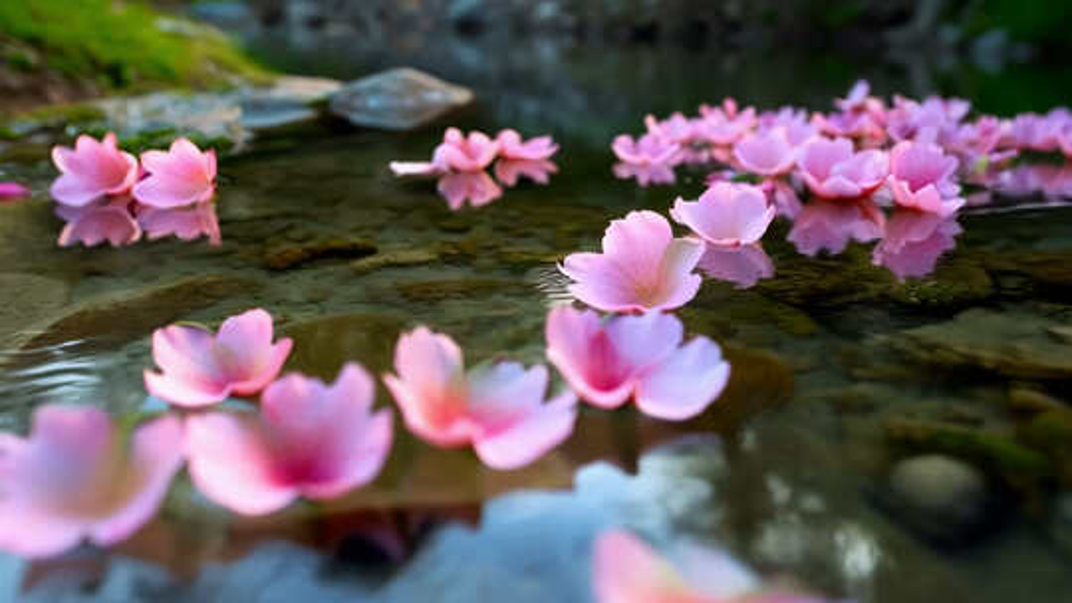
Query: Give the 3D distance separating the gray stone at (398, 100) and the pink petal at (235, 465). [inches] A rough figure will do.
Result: 40
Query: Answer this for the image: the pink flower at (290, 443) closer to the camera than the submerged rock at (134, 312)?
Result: yes
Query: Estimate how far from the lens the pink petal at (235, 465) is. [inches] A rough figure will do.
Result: 11
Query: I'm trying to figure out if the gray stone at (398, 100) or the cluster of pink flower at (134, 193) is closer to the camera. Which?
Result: cluster of pink flower
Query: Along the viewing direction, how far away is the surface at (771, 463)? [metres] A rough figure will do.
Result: 0.33
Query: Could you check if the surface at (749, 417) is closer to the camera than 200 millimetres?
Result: no
